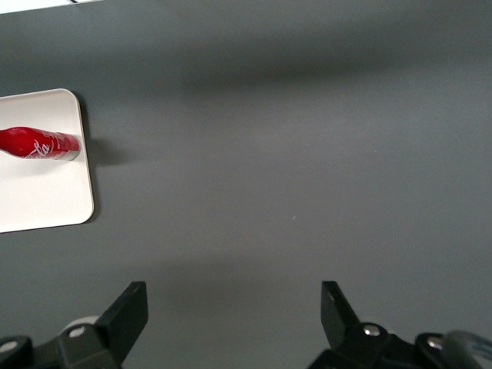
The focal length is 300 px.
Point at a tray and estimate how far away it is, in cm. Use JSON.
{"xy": [46, 200], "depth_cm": 58.5}
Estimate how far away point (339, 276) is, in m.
0.558
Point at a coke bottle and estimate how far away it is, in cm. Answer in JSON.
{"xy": [38, 144], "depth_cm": 46.7}
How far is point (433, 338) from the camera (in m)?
0.090
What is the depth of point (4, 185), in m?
0.589
